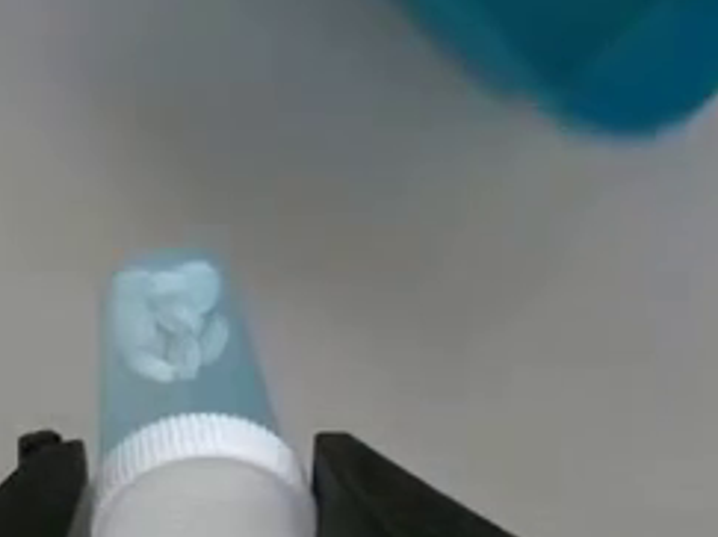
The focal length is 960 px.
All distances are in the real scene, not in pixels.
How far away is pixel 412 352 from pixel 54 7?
0.430ft

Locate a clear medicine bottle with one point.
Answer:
[172,361]

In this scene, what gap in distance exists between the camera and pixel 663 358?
25.5cm

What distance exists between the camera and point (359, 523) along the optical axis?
8.7 cm

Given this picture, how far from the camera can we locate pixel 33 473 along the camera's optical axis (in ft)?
0.292

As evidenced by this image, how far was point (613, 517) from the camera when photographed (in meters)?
0.256

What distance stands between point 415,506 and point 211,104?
0.588ft

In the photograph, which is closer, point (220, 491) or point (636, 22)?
point (220, 491)

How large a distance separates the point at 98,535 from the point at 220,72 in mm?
175

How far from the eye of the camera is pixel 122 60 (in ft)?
0.815

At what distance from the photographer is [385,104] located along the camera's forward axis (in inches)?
9.84

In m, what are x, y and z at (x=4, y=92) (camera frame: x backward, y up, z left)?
(-0.250, 0.049, 0.096)

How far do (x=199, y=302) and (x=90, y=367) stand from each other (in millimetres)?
140

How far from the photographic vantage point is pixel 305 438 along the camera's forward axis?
0.831ft

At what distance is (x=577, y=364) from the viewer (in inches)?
10.01

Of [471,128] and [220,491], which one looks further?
[471,128]

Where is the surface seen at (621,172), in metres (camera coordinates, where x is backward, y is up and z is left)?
(-0.252, 0.023, -0.060)
